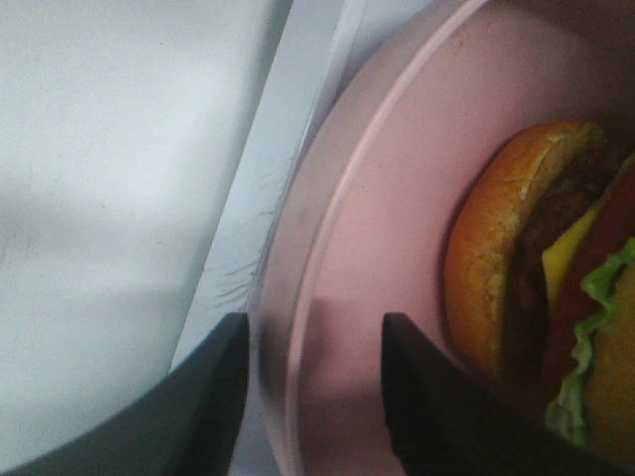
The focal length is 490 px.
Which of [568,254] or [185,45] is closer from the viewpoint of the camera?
[185,45]

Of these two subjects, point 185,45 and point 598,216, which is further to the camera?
point 598,216

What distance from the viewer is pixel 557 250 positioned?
18.6cm

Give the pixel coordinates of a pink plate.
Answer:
(377,198)

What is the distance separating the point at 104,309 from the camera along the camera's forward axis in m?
0.167

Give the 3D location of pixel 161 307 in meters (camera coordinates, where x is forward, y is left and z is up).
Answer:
(0.180, 0.057, -0.032)

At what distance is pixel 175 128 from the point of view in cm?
16.8

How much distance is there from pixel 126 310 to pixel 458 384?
0.410 feet

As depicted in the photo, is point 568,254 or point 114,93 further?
point 568,254

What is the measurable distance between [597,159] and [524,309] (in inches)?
2.58

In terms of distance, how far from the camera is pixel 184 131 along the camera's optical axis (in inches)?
6.69

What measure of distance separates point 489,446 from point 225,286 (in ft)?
0.331

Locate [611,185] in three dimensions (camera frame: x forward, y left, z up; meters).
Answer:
(0.191, -0.112, 0.013)

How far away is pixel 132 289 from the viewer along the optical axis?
0.563 feet

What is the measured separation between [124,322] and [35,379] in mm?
30

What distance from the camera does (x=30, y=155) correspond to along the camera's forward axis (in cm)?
14.2

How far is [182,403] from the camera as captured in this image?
0.254 ft

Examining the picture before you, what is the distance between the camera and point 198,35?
16.5 cm
